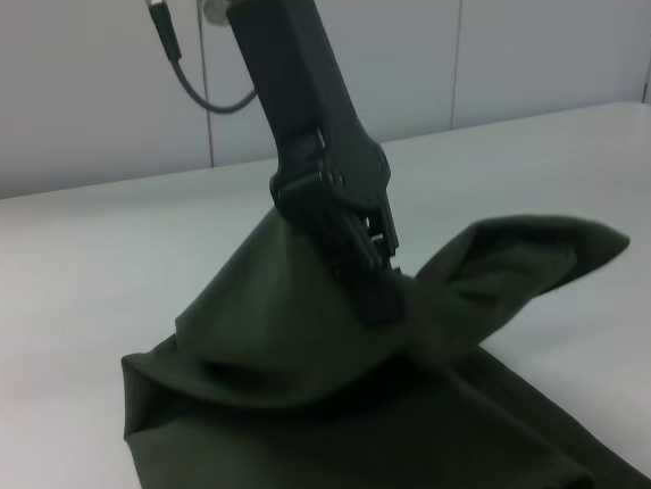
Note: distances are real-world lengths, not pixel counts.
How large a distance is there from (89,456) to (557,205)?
56.4cm

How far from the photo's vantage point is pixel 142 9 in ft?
2.727

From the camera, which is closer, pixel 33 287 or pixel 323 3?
pixel 33 287

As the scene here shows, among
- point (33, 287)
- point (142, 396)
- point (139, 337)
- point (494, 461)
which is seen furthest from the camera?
point (33, 287)

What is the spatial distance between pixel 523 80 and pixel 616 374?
28.01 inches

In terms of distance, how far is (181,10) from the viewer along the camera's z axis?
2.781ft

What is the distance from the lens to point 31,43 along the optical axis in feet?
2.613

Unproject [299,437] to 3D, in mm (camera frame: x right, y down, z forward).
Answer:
(-16, 120, 429)

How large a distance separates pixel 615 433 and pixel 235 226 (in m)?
0.440

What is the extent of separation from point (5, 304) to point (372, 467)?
369mm

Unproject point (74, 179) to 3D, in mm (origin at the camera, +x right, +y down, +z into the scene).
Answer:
(-317, -83, 877)

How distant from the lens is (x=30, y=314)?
0.582 metres

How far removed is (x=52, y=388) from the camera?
0.486 meters

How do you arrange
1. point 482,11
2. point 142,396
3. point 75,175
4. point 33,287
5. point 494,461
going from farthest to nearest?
point 482,11 → point 75,175 → point 33,287 → point 142,396 → point 494,461

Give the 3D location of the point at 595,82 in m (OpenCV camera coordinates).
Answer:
(0.449, -0.269, 1.152)

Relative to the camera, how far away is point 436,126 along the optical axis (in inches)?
42.00

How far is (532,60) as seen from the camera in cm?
108.4

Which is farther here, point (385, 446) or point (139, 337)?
point (139, 337)

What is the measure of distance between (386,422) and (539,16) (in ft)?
2.685

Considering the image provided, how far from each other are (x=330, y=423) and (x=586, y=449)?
15.5 centimetres

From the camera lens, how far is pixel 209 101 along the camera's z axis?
2.984 ft

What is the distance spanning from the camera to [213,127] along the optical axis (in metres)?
0.924

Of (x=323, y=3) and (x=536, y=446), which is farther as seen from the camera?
(x=323, y=3)
